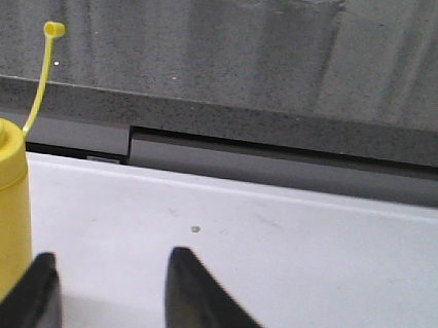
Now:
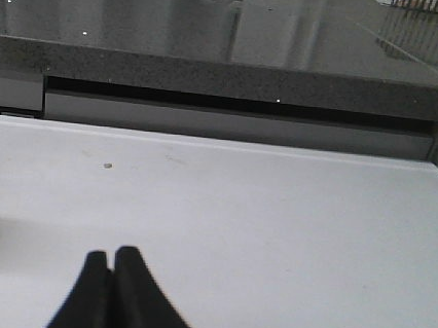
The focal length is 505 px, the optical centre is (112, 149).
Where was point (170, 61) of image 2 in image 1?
[266, 115]
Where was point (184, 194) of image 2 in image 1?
[278, 271]
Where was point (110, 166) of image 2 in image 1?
[198, 229]
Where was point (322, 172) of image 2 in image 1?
[437, 242]
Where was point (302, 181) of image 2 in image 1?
[414, 255]
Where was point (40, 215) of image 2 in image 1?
[126, 295]
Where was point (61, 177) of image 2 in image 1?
[147, 243]
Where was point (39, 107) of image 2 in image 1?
[124, 152]
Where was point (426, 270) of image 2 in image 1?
out of view
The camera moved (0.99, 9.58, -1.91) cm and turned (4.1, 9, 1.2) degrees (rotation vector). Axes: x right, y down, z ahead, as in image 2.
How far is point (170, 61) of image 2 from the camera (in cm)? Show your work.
Match in image 1: (266, 115)
Lens distortion: small
Corrected for the turn = (266, 115) rotated by (-4.1, -9, -1.2) degrees = (182, 150)
Shift in y = 150 − 61 = 89 px
Pixels from centre = 150 − 149 = 1 px
Depth = (focal length × move down − pixels from centre × move ahead) ÷ shift = (505 × 9.58 − 1 × (-1.91)) ÷ 89 = (4837.9 − (-1.91)) ÷ 89 = 4839.81 ÷ 89 = 54.4 cm
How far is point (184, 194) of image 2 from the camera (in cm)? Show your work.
Match in image 1: (278, 271)
Lens distortion: small
Corrected for the turn = (278, 271) rotated by (-4.1, -9, -1.2) degrees = (199, 302)
Shift in y = 302 − 194 = 108 px
Pixels from centre = 302 − 149 = 153 px
Depth = (focal length × move down − pixels from centre × move ahead) ÷ shift = (505 × 9.58 − 153 × (-1.91)) ÷ 108 = (4837.9 − (-292.23)) ÷ 108 = 5130.13 ÷ 108 = 47.5 cm
